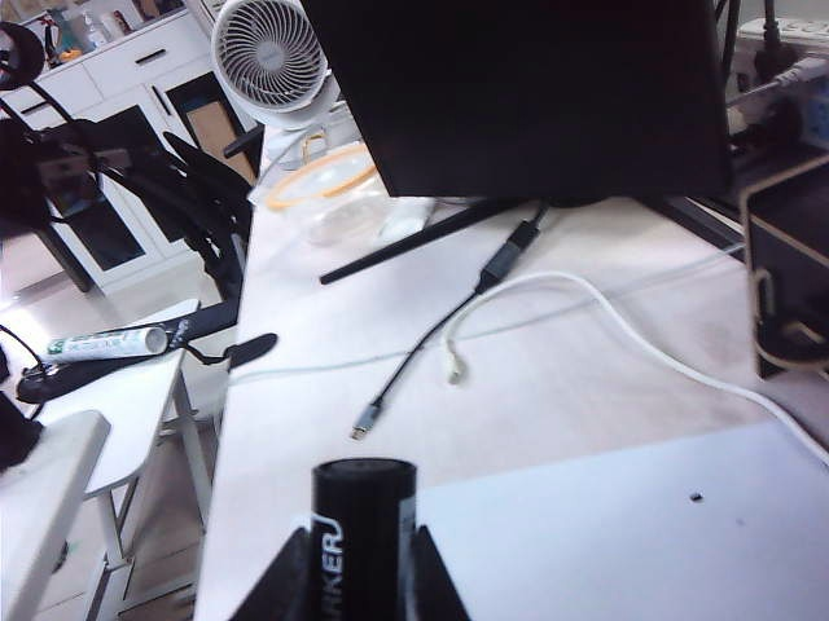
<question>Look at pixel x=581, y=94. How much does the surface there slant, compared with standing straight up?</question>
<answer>5 deg</answer>
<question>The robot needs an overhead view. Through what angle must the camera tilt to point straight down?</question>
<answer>60 deg</answer>
